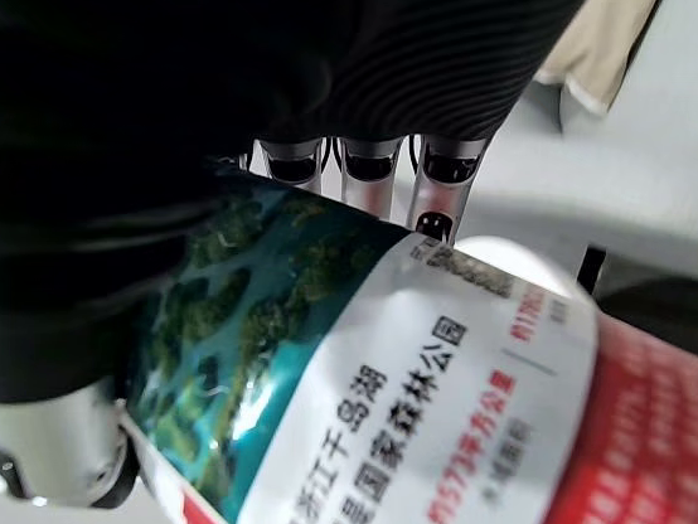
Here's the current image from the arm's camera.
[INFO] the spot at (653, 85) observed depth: 45 cm.
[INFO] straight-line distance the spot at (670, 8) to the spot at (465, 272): 59 cm.
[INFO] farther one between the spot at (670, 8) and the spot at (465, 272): The spot at (670, 8).
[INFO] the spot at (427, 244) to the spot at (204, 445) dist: 5 cm.
